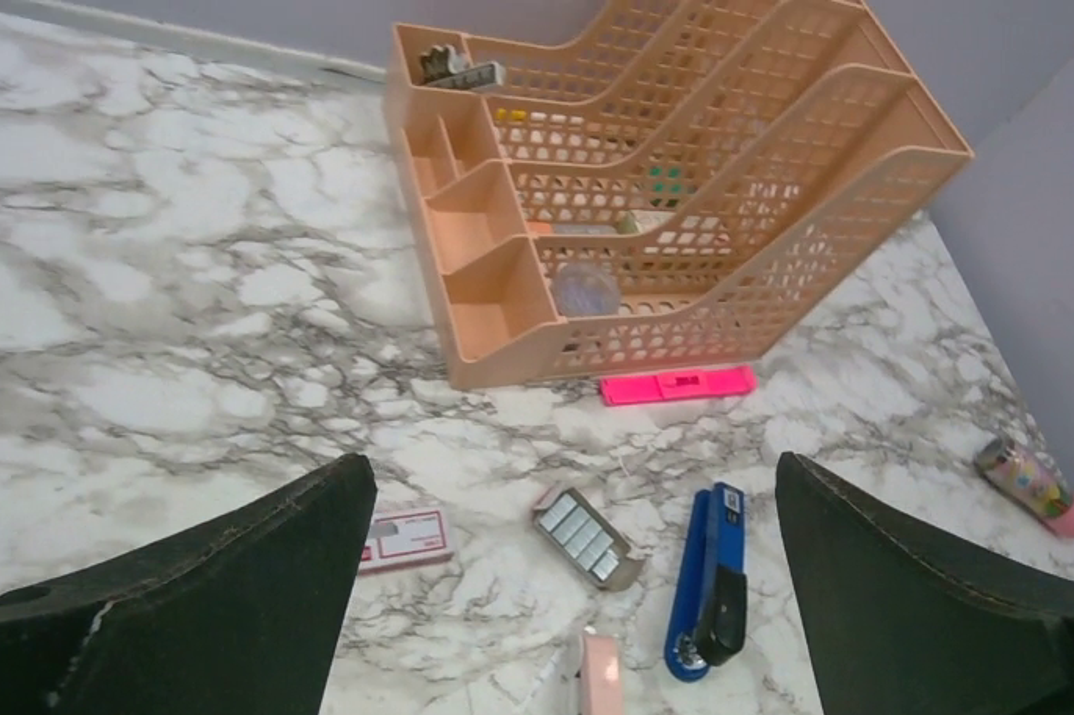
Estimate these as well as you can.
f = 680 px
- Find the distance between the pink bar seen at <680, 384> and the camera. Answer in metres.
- About 0.616 metres.
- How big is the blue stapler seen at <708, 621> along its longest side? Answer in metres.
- Approximately 0.145 metres.
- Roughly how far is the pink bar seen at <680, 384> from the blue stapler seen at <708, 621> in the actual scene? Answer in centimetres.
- About 22.5 centimetres.
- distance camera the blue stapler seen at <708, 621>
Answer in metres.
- About 0.458 metres from the camera.
